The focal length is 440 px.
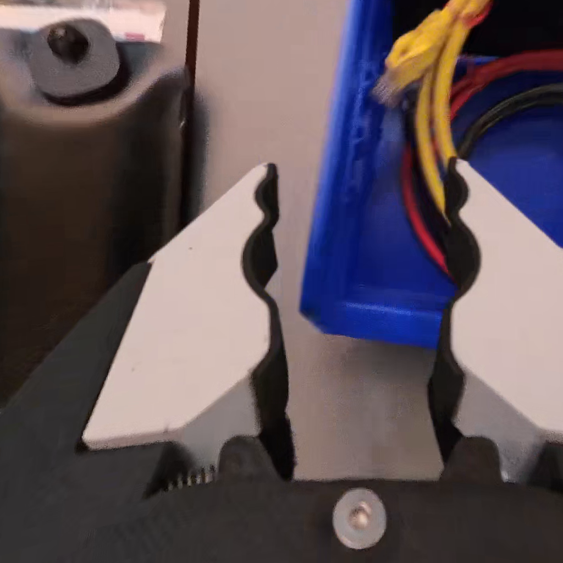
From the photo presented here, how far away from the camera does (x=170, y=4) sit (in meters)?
0.27

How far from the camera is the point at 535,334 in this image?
0.234 ft

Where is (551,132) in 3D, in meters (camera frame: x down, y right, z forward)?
(-0.081, 0.148, 0.211)

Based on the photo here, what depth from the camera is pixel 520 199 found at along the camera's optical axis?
21.6 cm

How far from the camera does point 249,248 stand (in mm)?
98

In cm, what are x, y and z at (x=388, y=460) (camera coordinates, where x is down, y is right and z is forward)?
(8.9, 5.7, 23.8)

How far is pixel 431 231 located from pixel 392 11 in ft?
0.35

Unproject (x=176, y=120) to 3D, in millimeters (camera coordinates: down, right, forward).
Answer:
(-85, -53, 233)

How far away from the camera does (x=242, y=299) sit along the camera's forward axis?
87 millimetres

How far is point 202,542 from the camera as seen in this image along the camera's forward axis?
0.179 ft

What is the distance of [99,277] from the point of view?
240mm

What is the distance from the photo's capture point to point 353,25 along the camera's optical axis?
0.14 m

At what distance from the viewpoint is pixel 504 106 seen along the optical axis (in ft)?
0.66

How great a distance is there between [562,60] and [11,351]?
30.7cm
